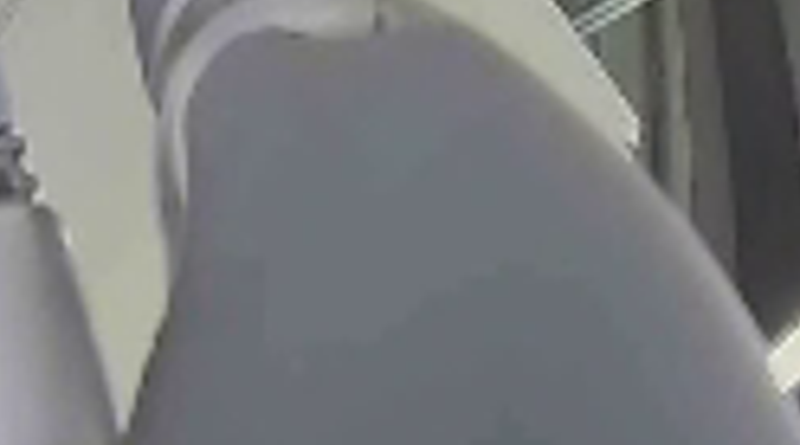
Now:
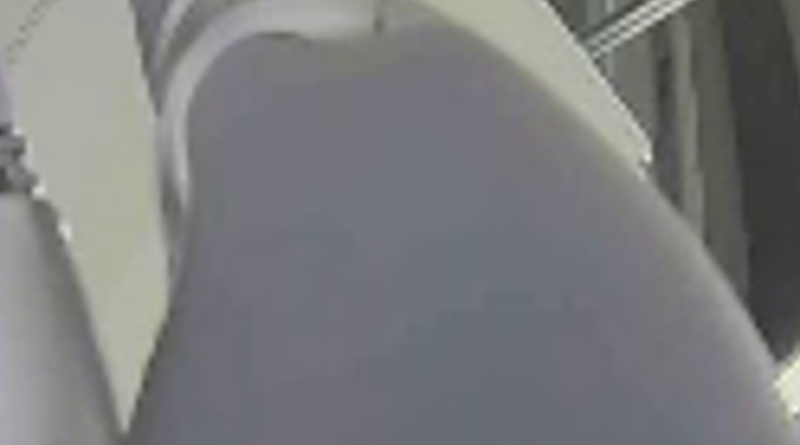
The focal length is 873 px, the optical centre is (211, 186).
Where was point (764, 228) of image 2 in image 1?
[751, 209]
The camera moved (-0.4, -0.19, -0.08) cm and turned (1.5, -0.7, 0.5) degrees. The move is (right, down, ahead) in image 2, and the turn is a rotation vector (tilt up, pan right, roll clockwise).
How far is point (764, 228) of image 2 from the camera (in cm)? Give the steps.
Same point in image 1: (751, 209)
Lens distortion: too large to triangulate
Depth ≈ 250.9 cm
